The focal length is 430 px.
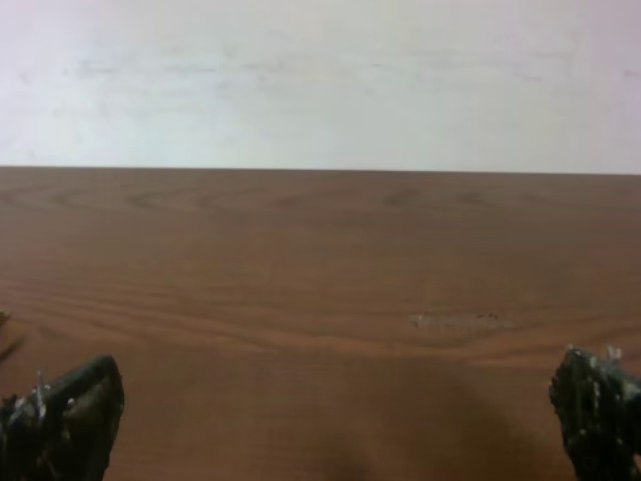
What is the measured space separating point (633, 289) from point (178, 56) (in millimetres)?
569

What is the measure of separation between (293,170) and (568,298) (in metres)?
0.384

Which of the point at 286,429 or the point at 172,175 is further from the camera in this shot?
the point at 172,175

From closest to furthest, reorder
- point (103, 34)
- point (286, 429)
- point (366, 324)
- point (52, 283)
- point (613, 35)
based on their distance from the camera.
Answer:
point (286, 429) < point (366, 324) < point (52, 283) < point (613, 35) < point (103, 34)

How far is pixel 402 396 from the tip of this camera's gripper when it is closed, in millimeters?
210

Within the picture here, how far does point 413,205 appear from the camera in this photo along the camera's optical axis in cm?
51.3

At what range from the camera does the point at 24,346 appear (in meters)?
0.343

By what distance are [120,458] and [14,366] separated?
0.438 feet

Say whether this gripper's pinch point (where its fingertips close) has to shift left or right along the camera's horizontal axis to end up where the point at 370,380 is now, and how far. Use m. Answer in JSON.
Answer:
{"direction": "right", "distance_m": 0.033}

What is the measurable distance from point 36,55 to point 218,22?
263 millimetres

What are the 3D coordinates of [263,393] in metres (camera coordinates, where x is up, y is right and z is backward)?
(-0.103, -0.038, -0.294)

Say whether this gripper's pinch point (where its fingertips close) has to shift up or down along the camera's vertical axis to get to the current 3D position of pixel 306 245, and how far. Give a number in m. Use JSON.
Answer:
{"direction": "up", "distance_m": 0.030}

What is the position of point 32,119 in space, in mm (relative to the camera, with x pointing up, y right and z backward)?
(176, -420, -635)

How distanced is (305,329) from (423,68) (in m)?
0.364

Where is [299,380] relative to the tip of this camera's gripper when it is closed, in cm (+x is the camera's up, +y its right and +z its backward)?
(-6.3, -1.6, -20.7)

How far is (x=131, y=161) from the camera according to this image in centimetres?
64.6

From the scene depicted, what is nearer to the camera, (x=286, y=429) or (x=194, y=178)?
(x=286, y=429)

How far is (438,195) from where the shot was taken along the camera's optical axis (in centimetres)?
53.0

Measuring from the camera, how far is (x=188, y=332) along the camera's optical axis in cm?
34.9

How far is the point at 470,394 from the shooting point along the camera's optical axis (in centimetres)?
28.3

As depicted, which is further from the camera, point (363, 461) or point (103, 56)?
point (103, 56)

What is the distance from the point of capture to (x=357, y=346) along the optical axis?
0.326m

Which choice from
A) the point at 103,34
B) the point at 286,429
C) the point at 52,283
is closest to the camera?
the point at 286,429

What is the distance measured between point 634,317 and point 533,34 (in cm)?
34.0

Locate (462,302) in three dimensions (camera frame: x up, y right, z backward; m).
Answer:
(-0.052, 0.120, -0.362)

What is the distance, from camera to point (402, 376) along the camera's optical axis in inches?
11.83

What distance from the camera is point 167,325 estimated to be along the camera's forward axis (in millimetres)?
356
